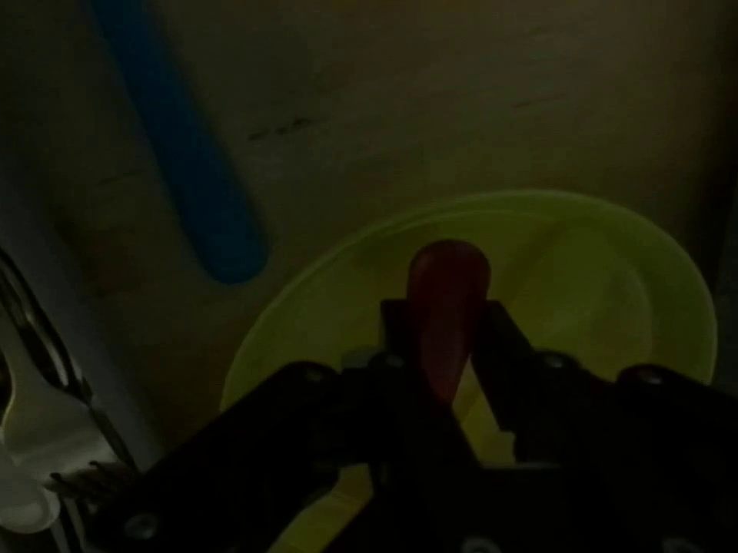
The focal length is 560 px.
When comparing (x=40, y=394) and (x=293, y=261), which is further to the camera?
(x=293, y=261)

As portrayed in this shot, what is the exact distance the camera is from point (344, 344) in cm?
20.7

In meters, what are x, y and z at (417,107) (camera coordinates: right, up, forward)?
(0.014, 0.050, 0.169)

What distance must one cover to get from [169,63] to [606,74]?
0.418ft

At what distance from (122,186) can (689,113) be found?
178 mm

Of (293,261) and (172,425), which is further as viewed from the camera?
(172,425)

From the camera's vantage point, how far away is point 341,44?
156 millimetres

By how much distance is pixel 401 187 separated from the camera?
0.181 m

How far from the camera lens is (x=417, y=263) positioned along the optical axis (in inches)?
6.56

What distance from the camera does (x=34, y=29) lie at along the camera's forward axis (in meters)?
0.140

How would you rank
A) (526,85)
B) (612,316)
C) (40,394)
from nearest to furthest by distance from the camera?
(40,394) < (526,85) < (612,316)

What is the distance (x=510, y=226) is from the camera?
19.3 cm

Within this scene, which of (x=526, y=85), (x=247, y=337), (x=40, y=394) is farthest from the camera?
(x=247, y=337)

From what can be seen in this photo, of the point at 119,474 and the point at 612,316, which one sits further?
the point at 612,316

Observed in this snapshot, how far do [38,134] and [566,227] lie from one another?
0.166 metres

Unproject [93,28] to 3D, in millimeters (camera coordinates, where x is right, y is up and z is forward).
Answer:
(-71, 64, 142)

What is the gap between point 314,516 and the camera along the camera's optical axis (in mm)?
235

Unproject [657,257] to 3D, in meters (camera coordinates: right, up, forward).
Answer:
(0.098, 0.006, 0.198)

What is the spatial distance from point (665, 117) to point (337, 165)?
0.344ft

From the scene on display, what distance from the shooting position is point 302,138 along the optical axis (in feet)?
0.548

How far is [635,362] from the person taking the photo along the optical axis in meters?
0.227

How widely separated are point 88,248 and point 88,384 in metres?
0.046

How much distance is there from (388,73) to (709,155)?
113 millimetres
